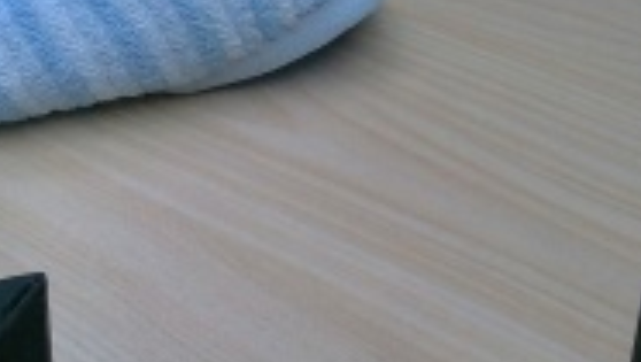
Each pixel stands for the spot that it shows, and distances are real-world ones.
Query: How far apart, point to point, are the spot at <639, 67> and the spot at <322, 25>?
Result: 0.126 m.
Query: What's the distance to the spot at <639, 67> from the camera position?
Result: 0.286 m.
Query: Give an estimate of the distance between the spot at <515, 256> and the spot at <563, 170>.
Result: 0.045 m.
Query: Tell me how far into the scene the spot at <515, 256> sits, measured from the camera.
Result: 0.200 m.
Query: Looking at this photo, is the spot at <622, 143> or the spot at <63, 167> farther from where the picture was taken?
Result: The spot at <622, 143>.
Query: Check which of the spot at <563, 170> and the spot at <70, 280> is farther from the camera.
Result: The spot at <563, 170>.
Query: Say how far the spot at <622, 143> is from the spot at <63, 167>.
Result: 0.171 m.
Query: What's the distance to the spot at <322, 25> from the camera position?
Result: 0.235 m.
